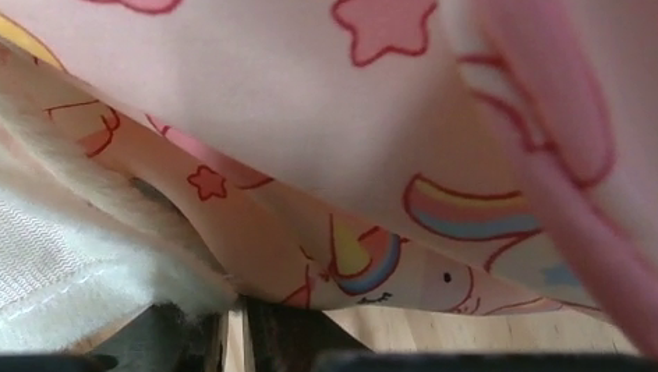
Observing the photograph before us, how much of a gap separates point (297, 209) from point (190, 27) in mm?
36

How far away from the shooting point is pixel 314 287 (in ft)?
0.349

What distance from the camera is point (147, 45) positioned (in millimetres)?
95

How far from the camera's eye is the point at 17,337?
97mm

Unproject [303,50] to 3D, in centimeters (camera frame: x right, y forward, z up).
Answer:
(-0.4, 9.4, 2.1)

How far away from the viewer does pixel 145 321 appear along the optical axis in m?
0.089

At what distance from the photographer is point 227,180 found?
0.106m

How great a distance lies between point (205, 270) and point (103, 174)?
0.080 feet

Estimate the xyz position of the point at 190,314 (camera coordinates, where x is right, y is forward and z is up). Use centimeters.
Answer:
(-2.2, 9.5, -2.1)

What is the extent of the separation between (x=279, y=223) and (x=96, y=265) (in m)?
0.033

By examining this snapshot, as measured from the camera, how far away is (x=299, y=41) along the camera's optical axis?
0.094m

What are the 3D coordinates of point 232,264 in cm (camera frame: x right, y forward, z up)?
(-1.7, 10.1, -1.3)

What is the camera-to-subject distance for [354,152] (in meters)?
0.098

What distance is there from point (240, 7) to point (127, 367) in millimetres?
56

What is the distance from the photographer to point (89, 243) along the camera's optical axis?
9.6cm

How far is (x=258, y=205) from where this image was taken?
4.22 inches

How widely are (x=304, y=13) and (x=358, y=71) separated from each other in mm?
12
